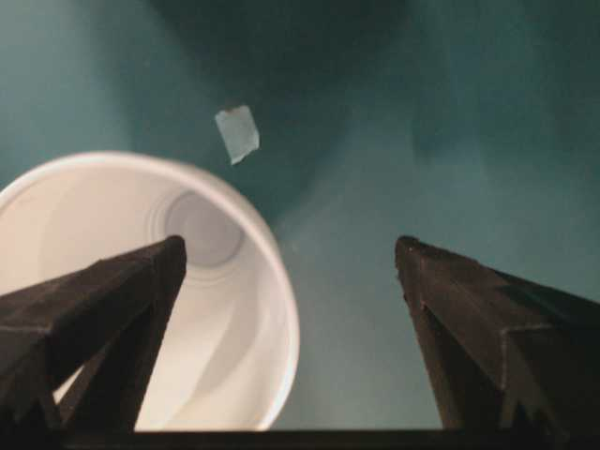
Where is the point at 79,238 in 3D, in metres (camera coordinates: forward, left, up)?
(0.207, 0.083, 0.005)

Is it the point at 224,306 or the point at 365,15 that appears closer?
the point at 365,15

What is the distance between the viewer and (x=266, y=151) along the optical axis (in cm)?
20.1

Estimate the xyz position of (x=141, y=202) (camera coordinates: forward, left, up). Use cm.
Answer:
(20.5, 6.0, 1.8)

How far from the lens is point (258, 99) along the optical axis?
0.197m

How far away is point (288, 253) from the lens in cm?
21.2

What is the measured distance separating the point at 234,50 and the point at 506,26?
8.8 centimetres

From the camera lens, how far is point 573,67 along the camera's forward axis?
190 millimetres

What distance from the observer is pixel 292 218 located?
0.208 meters

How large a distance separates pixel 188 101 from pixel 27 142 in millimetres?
60

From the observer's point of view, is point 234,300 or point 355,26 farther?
point 234,300

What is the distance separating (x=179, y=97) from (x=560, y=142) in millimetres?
130

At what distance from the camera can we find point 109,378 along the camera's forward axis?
0.098 metres

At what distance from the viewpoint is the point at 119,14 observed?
191 mm

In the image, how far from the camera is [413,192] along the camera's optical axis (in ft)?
0.665

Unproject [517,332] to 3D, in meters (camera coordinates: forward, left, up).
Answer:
(0.070, -0.024, -0.010)

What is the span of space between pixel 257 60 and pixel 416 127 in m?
0.057

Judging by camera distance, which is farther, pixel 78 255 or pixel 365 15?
pixel 78 255

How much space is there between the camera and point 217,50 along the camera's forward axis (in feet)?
0.631

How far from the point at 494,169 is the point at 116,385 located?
148 millimetres

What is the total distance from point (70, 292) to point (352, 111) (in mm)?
135
